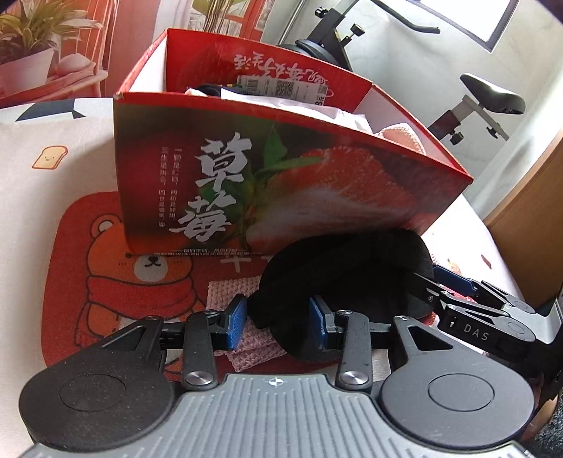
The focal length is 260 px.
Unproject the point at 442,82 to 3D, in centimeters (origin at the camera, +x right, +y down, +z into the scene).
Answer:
(70.4, -66.1, 80.7)

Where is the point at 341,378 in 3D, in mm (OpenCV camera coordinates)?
(17, 36, 60)

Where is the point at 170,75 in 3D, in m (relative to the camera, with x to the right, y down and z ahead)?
(-0.133, -0.204, 0.264)

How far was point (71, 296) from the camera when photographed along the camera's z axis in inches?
5.78

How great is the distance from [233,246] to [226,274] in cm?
2.4

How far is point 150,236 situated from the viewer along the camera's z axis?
17.2cm

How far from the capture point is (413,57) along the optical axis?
0.839 meters

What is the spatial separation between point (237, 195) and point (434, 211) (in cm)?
20.9

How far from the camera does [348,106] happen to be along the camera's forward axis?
36.5 cm

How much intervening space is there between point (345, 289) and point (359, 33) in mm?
991

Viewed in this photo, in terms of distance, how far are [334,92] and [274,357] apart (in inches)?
14.00

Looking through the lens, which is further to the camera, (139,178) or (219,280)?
(219,280)

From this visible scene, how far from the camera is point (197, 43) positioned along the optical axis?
24.2 centimetres

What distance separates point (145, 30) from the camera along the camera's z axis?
0.434m

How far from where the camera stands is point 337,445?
0.038 meters

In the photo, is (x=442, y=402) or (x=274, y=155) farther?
(x=274, y=155)

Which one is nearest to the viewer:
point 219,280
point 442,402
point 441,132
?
point 442,402

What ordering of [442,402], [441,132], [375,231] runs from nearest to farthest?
[442,402] → [375,231] → [441,132]

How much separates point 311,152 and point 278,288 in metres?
0.087

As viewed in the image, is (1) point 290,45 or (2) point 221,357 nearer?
(2) point 221,357

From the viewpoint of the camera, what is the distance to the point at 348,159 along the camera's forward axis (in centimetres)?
15.9

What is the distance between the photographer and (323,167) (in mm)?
159

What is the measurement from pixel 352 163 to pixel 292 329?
0.378 feet
